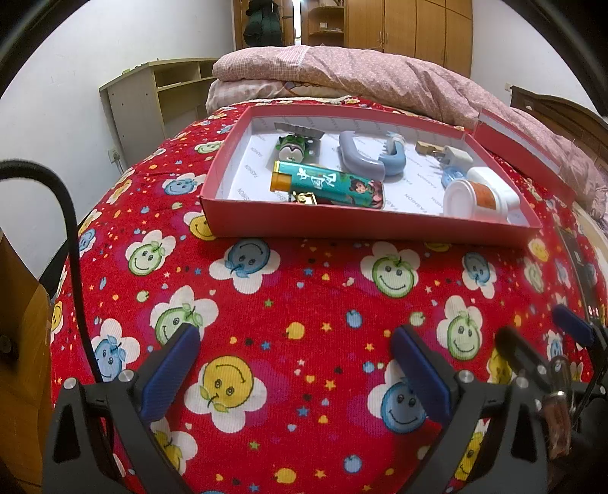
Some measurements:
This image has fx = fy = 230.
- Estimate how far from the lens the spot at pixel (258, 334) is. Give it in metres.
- roughly 0.111 metres
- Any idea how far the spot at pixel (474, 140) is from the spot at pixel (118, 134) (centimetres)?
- roughly 159.2 centimetres
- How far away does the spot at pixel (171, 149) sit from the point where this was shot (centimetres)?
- roughly 23.4 centimetres
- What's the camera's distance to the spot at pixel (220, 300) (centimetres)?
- roughly 12.1 centimetres
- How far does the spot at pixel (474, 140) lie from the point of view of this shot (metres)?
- roughly 0.199 metres
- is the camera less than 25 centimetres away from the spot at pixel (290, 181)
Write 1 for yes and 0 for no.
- 1
